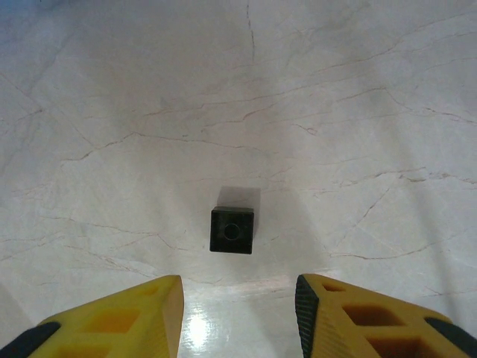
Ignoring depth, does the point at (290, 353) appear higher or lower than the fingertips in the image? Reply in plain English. In the image, the point at (290, 353) appears lower than the fingertips.
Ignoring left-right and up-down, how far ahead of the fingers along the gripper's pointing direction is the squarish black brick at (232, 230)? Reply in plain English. Ignoring sideways offset, the squarish black brick at (232, 230) is ahead of the fingertips along the approach axis by 4 in.
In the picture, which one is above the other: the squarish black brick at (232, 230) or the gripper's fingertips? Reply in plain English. The squarish black brick at (232, 230) appears above the gripper's fingertips in the picture.
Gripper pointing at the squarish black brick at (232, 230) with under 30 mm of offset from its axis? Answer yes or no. no
